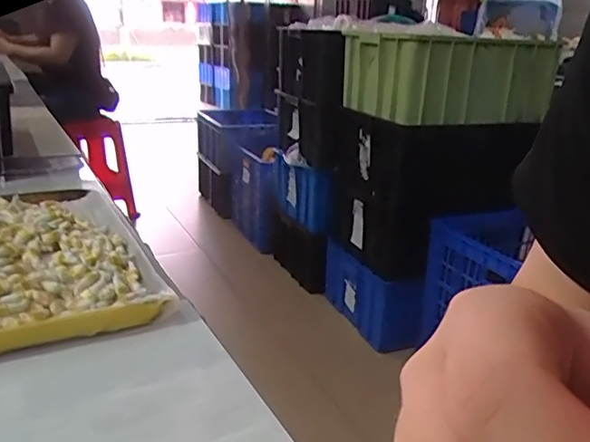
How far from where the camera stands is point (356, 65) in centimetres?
168.5

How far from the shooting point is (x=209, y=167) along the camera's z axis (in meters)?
2.89

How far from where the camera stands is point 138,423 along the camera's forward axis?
0.23 metres

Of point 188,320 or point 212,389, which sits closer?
point 212,389

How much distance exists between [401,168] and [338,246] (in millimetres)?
410

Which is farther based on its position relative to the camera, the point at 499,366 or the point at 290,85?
the point at 290,85

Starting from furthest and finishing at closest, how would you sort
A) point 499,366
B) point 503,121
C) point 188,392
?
point 503,121 > point 188,392 > point 499,366

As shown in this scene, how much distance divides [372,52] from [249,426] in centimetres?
147.4

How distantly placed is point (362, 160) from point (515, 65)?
0.49 metres

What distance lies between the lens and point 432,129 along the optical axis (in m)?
1.49

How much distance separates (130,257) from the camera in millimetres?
363

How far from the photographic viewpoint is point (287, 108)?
2087mm

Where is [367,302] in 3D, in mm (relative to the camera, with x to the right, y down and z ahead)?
(225, 252, 1724)

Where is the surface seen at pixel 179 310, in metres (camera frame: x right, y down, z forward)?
(-0.065, 0.050, 0.312)

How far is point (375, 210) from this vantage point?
5.290 ft

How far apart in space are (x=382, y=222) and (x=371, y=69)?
0.44 m

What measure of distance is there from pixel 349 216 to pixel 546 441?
1.81 metres

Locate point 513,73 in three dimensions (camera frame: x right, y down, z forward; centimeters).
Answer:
(60.3, -40.6, 153.3)

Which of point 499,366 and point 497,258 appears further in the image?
point 497,258

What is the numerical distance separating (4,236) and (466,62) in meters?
1.34

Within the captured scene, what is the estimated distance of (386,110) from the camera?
1533 mm

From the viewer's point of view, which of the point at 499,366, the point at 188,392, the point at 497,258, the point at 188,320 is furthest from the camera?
the point at 497,258

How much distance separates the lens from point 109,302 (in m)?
0.32
